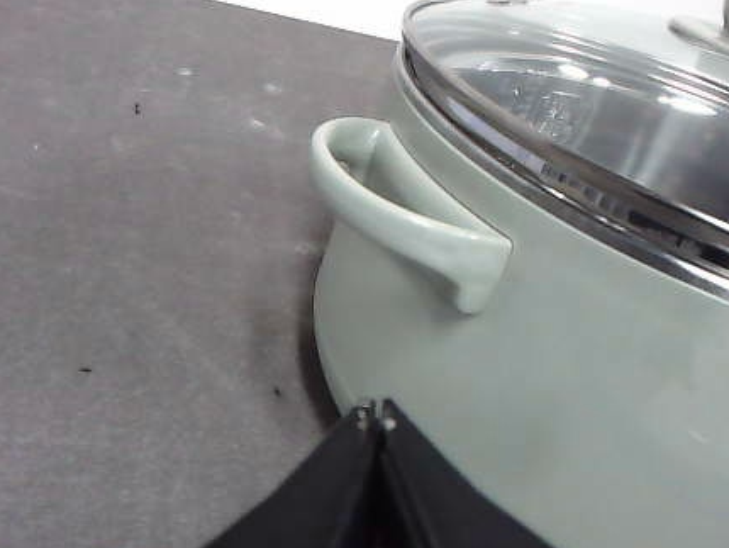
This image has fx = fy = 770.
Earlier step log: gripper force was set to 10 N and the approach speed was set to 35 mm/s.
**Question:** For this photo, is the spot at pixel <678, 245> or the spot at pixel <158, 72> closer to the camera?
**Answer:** The spot at pixel <678, 245>.

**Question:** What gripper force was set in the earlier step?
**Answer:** The gripper force was set to 10 N.

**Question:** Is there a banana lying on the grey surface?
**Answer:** No, there is no banana on the grey surface.

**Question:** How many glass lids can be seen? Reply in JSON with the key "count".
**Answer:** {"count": 1}

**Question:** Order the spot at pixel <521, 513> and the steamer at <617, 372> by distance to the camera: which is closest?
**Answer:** The steamer at <617, 372>.

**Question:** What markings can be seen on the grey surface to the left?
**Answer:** The grey surface is mottled, with a few small dark specks and some pale spots.

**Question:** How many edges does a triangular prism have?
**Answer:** Nine edges

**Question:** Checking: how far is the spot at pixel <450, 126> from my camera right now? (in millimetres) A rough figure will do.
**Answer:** 224 mm.

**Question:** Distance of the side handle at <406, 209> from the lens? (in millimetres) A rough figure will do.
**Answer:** 229 mm.

